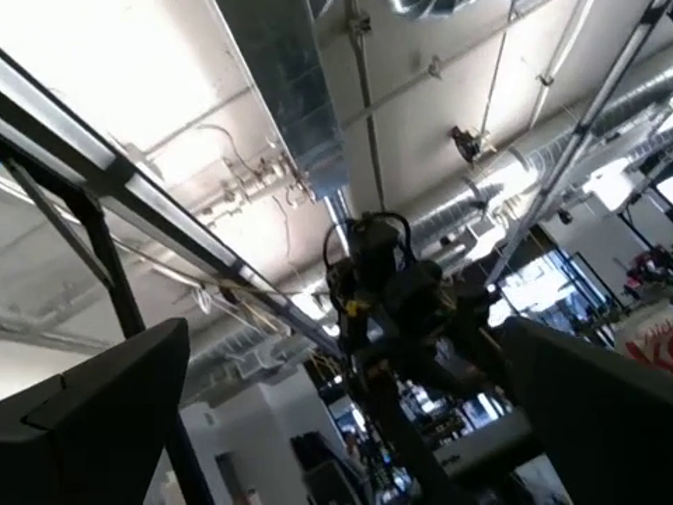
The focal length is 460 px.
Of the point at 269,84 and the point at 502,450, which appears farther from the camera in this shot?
the point at 269,84

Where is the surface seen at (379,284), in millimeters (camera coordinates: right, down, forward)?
(53, 40, 578)

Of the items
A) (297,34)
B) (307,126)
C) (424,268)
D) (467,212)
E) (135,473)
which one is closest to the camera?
(135,473)

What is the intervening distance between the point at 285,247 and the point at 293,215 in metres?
0.41

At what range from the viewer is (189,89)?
228.0 centimetres

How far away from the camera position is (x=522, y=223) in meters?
5.07

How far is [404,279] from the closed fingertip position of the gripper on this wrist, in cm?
42.9

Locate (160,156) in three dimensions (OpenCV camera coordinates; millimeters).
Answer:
(-1019, -554, 2544)

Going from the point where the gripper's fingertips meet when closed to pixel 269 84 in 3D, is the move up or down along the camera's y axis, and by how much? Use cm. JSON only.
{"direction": "up", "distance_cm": 76.6}

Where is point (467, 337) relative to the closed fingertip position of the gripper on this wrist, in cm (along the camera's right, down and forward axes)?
(14.4, 7.7, 41.2)

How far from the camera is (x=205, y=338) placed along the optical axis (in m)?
4.50

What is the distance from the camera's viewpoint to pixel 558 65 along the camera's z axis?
12.269ft

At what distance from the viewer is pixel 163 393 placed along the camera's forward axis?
0.09 metres

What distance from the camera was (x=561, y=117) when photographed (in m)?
4.32

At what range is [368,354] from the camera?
510mm

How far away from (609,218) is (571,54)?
6.926 ft

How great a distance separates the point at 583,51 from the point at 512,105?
0.65m

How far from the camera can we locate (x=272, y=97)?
6.788 feet

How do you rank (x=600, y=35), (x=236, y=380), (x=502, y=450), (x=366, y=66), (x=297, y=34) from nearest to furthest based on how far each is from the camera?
(x=502, y=450)
(x=297, y=34)
(x=366, y=66)
(x=600, y=35)
(x=236, y=380)

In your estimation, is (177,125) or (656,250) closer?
(177,125)

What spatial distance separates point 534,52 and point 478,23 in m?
0.78

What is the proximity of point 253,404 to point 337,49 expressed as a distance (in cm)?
397.1

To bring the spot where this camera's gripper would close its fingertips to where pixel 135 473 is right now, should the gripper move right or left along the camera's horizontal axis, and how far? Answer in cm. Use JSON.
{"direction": "left", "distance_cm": 3.9}

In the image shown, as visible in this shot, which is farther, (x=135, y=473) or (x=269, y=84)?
(x=269, y=84)

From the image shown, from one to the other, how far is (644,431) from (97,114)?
8.174 ft

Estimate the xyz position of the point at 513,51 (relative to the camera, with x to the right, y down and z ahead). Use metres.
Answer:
(1.301, -1.486, 3.414)

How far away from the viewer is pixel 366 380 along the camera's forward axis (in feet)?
1.68
